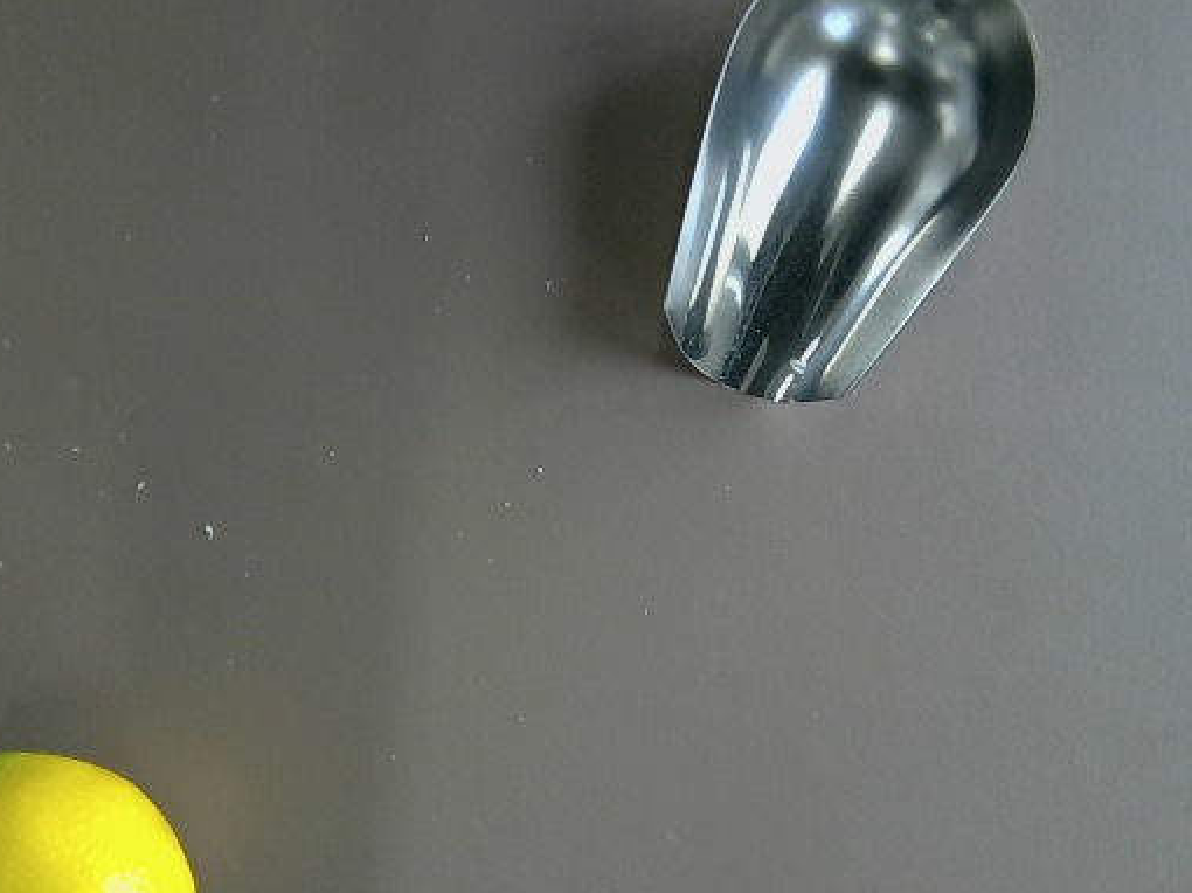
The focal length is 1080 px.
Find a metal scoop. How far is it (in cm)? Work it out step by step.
Pixel: (868, 120)
Edges: (713, 101), (1001, 190)
Size in pixels = √((1001 - 713)² + (190 - 101)²) = 301 px
Real size ≈ 9.4 cm
Depth = focal length × real size / size in pixels = 1080 × 9.4 / 301 = 33.7 cm
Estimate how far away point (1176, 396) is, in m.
0.381
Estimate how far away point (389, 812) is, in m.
0.375
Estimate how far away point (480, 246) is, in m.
0.365
